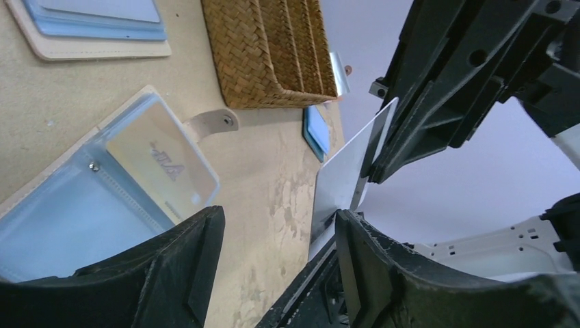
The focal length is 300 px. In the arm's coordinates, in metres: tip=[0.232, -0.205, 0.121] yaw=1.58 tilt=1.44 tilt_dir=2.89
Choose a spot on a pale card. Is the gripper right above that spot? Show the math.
Pale card: pixel (345, 174)
Going straight down, the gripper lands at: (129, 234)
Error right in the picture ≈ -0.009 m (as if seen from straight overhead; perspective puts the point's pixel right of the landing spot)
Error up in the picture ≈ 0.011 m
Picture right, in the arm's axes = (cos(yaw), sin(yaw)) = (cos(1.58), sin(1.58)) = (-0.009, 1.000)
Picture up, in the arm's axes = (-sin(yaw), cos(yaw)) = (-1.000, -0.009)
Move = error right * picture right + error up * picture up = -0.009 * (-0.009, 1.000) + 0.011 * (-1.000, -0.009) = (-0.011, -0.009) m
Target = tip + move = (0.232, -0.205) + (-0.011, -0.009) = (0.221, -0.214) m
Length of the move = sqrt((-0.011)^2 + (-0.009)^2) = 0.014 m
Lined up (within 0.02 m)? 0.014 < 0.02, so yes
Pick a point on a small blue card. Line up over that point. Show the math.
Small blue card: pixel (316, 130)
Going straight down, the gripper lands at: (129, 234)
Error right in the picture ≈ 0.300 m
Error up in the picture ≈ 0.245 m
Picture right, in the arm's axes = (cos(yaw), sin(yaw)) = (cos(1.58), sin(1.58)) = (-0.009, 1.000)
Picture up, in the arm's axes = (-sin(yaw), cos(yaw)) = (-1.000, -0.009)
Move = error right * picture right + error up * picture up = 0.300 * (-0.009, 1.000) + 0.245 * (-1.000, -0.009) = (-0.248, 0.298) m
Target = tip + move = (0.232, -0.205) + (-0.248, 0.298) = (-0.016, 0.093) m
Length of the move = sqrt((-0.248)^2 + 0.298^2) = 0.388 m
Lined up before moving (within 0.02 m)? 0.388 >= 0.02, so no
